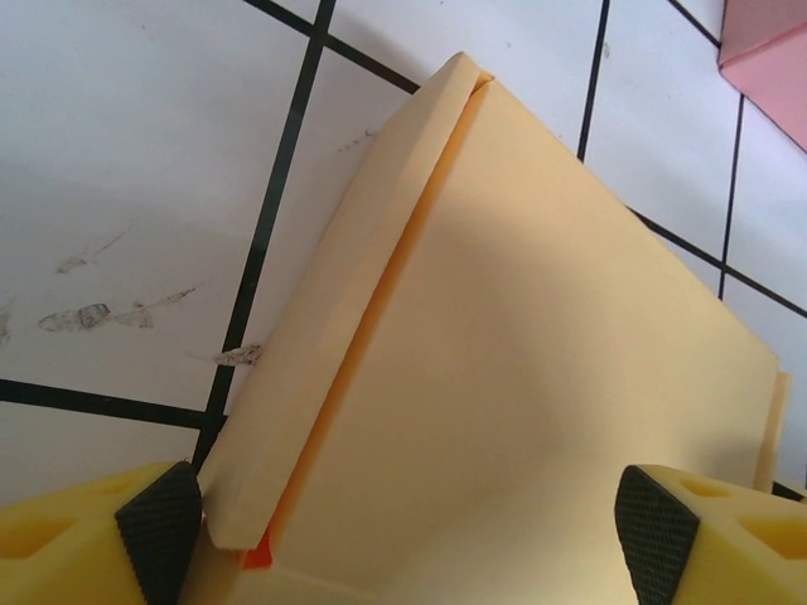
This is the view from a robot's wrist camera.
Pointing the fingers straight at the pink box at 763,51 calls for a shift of 152 mm right and 76 mm up.
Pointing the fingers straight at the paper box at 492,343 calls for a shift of 14 mm right and 29 mm up.
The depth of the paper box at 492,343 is 85 mm.
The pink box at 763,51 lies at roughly 211 mm from the camera.
